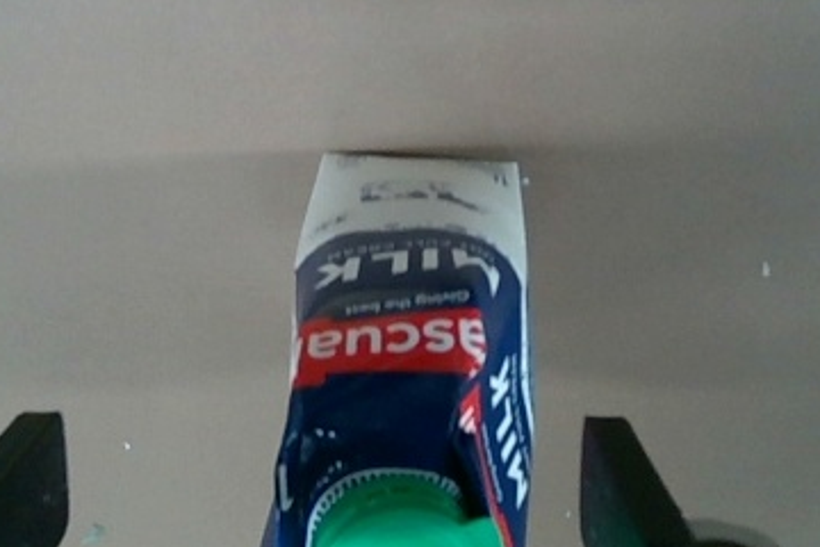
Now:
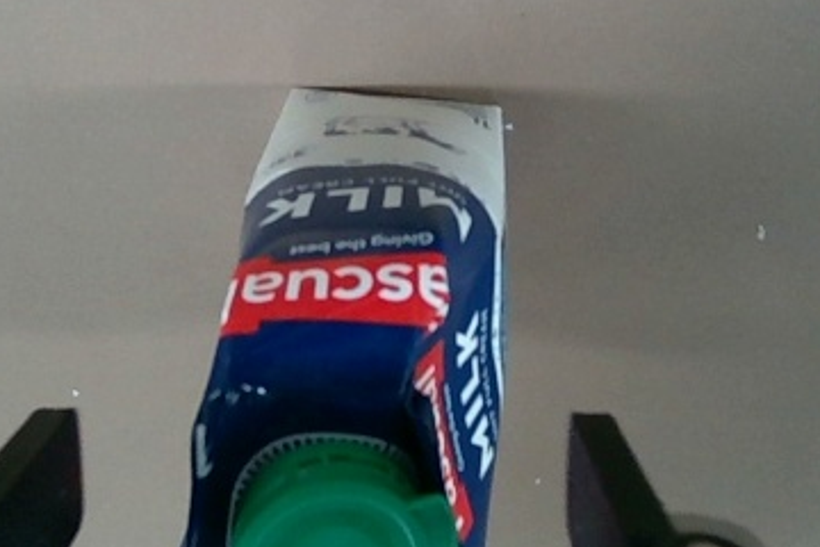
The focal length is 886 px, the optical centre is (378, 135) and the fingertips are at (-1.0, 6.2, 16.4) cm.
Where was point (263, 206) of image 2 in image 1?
[314, 270]
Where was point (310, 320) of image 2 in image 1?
[368, 371]
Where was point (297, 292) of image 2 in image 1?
[355, 348]
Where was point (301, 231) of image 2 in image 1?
[352, 292]
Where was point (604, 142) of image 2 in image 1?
[614, 190]
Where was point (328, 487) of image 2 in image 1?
[392, 516]
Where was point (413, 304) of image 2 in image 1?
[455, 354]
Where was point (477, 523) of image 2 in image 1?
out of view
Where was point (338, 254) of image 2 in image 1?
[387, 312]
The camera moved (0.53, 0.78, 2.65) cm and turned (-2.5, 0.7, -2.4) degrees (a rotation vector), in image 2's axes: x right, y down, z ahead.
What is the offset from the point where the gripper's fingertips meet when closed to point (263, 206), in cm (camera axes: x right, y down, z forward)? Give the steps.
In image 1: (314, 270)
Lens distortion: small
With the camera's turn undone = (314, 270) rotated by (2.5, -0.7, 2.4) degrees = (299, 228)
Parallax in x = 299 - 263 = 36 px
Pixels from centre = 299 - 378 = -79 px
Depth = (focal length · move right - pixels from centre · move ahead) / parallax = (886 · 0.53 - (-79) · 2.65) / 36 = (469.58 - (-209.35)) / 36 = 678.93 / 36 = 18.9 cm
Right of the camera = (x - centre x) · depth / focal length = (263 - 378) · 18.9 / 886 = -2.5 cm
Down from the camera = (y - centre y) · depth / focal length = (206 - 135) · 18.9 / 886 = 1.5 cm
From the fingertips = (right, down, depth) - fingertips = (-2.5, 1.5, 18.9) - (-1.0, 6.2, 16.4) = (-1.5, -4.7, 2.5) cm
Between the fingers? no
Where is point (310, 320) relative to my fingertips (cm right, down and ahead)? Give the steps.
In image 1: (368, 371)
Lens distortion: small
With the camera's turn undone = (368, 371) rotated by (2.5, -0.7, 2.4) degrees = (348, 329)
Parallax in x = 348 - 310 = 38 px
Pixels from centre = 348 - 378 = -30 px
Depth = (focal length · move right - pixels from centre · move ahead) / parallax = (886 · 0.53 - (-30) · 2.65) / 38 = (469.58 - (-79.5)) / 38 = 549.08 / 38 = 14.4 cm
Right of the camera = (x - centre x) · depth / focal length = (310 - 378) · 14.4 / 886 = -1.1 cm
Down from the camera = (y - centre y) · depth / focal length = (320 - 135) · 14.4 / 886 = 3.0 cm
From the fingertips = (right, down, depth) - fingertips = (-1.1, 3.0, 14.4) - (-1.0, 6.2, 16.4) = (-0.1, -3.2, -2.0) cm
Between the fingers? no
